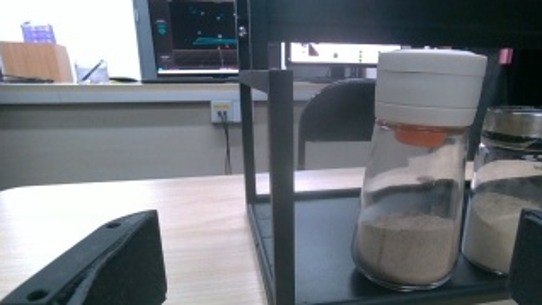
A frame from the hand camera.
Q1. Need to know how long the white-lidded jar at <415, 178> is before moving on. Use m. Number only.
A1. 0.146

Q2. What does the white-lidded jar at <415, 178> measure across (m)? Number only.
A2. 0.060

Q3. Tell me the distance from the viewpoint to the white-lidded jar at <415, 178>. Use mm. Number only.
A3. 227

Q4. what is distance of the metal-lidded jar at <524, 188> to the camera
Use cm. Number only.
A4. 25.8

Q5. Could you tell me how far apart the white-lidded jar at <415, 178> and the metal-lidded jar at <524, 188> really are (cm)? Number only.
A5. 9.2

